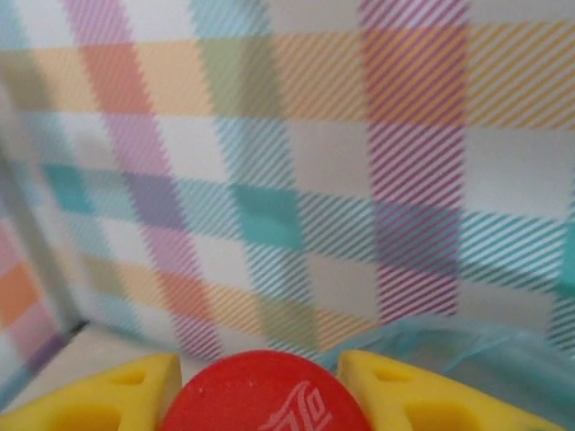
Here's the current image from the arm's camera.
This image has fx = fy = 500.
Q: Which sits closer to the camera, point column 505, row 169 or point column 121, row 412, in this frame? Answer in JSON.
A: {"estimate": "point column 121, row 412"}
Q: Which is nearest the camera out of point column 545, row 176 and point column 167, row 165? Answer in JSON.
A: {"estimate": "point column 545, row 176"}
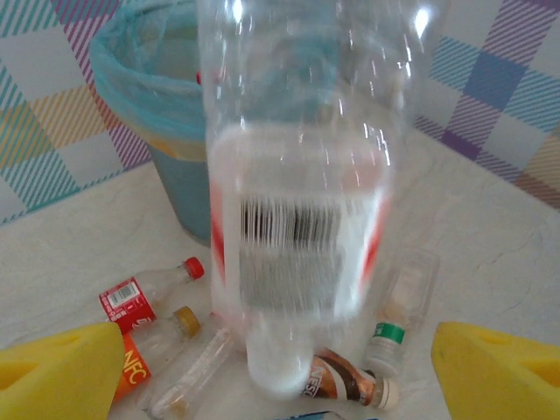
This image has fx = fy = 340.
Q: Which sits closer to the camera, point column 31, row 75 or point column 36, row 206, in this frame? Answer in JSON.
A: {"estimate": "point column 31, row 75"}
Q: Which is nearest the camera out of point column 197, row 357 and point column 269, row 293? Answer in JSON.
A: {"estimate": "point column 269, row 293"}
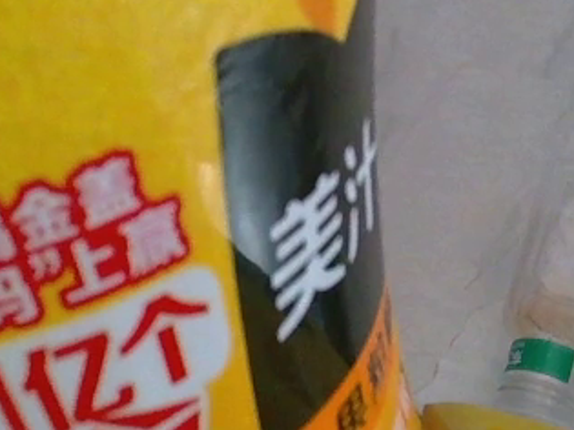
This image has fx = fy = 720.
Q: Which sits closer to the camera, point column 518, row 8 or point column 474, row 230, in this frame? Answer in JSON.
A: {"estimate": "point column 474, row 230"}
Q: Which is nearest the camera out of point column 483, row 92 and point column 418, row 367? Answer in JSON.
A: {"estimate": "point column 418, row 367"}
